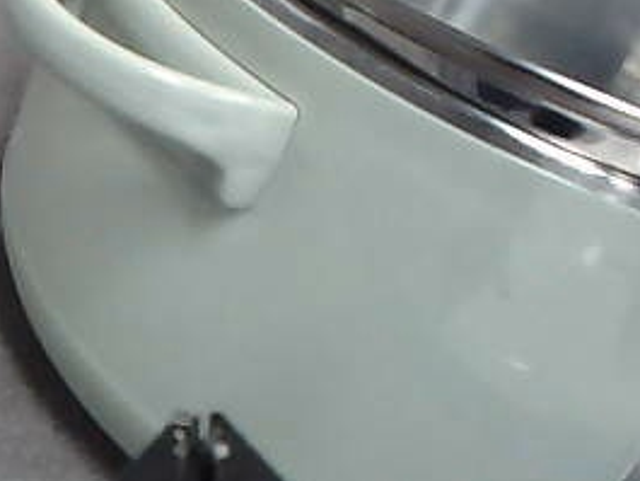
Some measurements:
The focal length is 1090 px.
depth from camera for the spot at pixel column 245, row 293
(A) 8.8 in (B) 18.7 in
(A)
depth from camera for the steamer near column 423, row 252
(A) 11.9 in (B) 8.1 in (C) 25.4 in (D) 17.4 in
(B)
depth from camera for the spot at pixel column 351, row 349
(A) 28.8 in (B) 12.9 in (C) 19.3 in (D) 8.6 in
(D)
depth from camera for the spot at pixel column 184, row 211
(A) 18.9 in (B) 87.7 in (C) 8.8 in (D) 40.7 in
(C)
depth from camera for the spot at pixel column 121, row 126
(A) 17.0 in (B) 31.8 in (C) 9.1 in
(C)
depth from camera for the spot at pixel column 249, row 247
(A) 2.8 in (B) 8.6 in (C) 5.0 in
(B)
